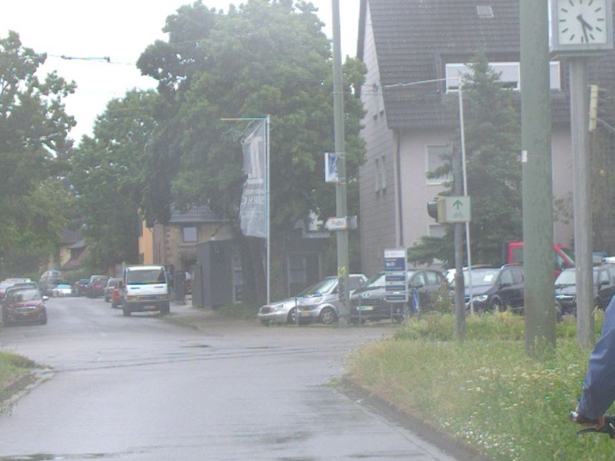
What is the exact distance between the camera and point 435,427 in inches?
860

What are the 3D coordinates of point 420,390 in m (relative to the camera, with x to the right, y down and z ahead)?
(1.29, 1.80, 26.70)

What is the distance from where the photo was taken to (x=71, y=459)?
64.4ft

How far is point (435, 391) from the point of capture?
23466 mm

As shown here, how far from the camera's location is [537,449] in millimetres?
16695

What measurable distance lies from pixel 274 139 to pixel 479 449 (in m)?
62.0

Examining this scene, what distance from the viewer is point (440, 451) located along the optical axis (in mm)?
19628

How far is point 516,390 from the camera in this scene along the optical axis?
20.3m

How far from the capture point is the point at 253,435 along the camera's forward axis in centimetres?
2214

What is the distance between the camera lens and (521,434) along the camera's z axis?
706 inches

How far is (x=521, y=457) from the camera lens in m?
16.5

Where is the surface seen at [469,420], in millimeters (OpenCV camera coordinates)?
(1421, 1655, 20578)

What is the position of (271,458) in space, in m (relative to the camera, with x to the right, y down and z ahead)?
(-0.30, 1.87, 19.41)
